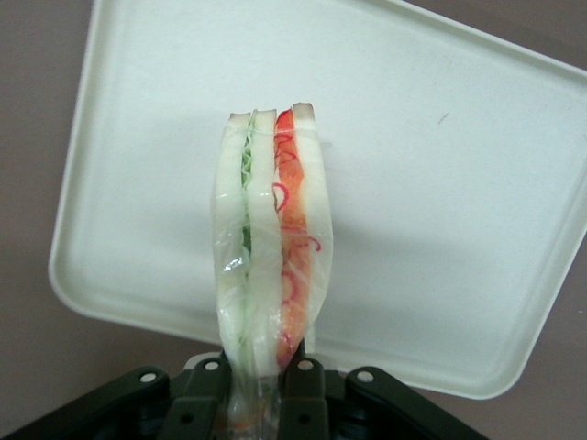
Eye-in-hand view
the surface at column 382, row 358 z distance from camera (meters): 0.30
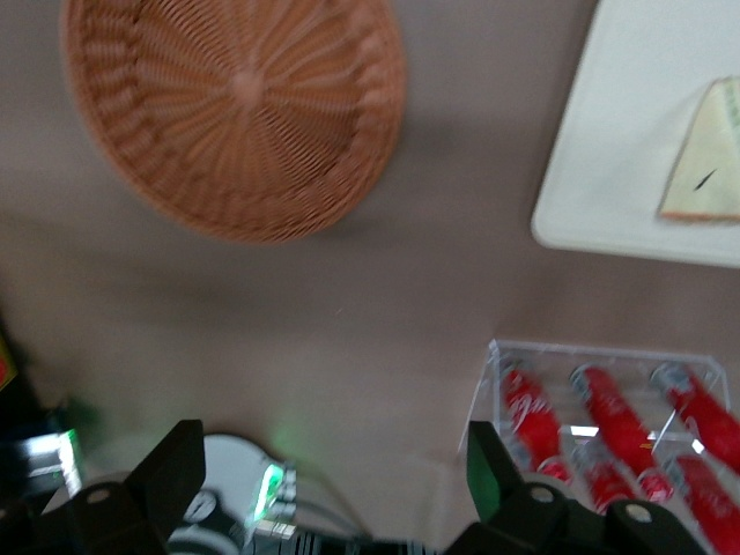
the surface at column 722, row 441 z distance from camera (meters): 0.50
